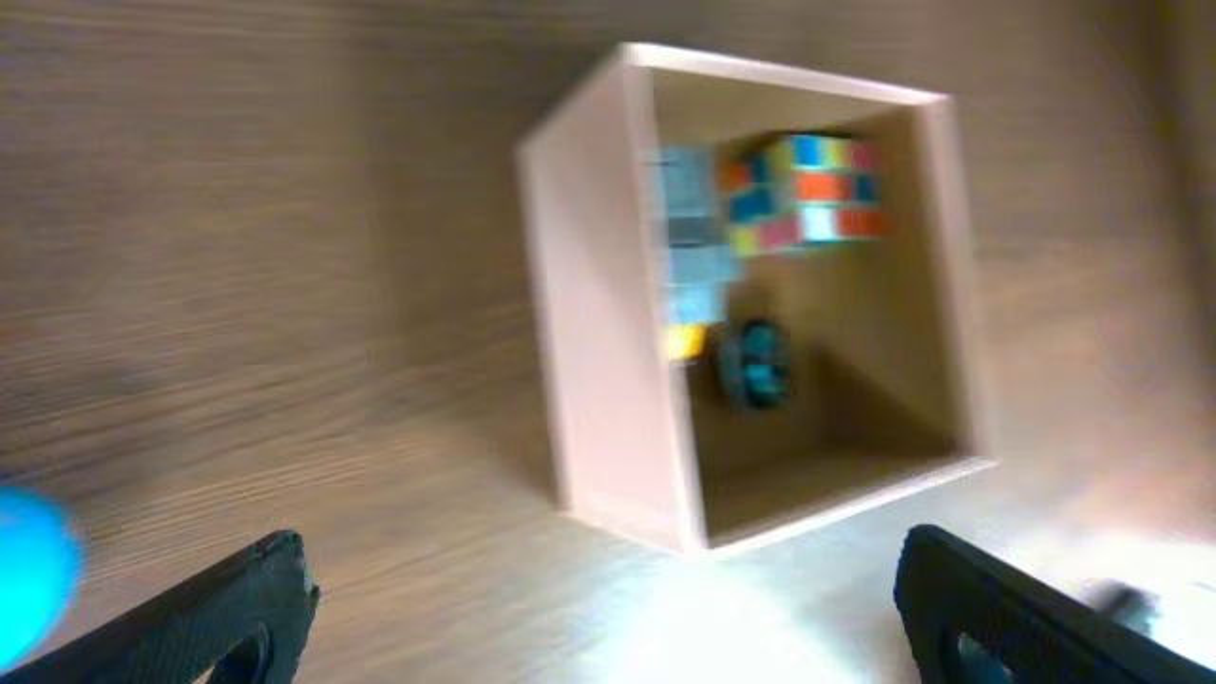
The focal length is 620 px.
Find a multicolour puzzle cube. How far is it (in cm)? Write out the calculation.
Position in the image: (800, 187)
Opposite edges: (725, 201), (874, 179)
Span in the image = √((874 − 725)² + (201 − 179)²) = 151 px
Actual span ≈ 8.2 cm
Distance from the camera = focal length × actual span / span in the image = 620 × 8.2 / 151 = 33.7 cm
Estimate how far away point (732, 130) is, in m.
0.319
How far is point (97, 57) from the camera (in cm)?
22.9
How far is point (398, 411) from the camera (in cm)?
27.1
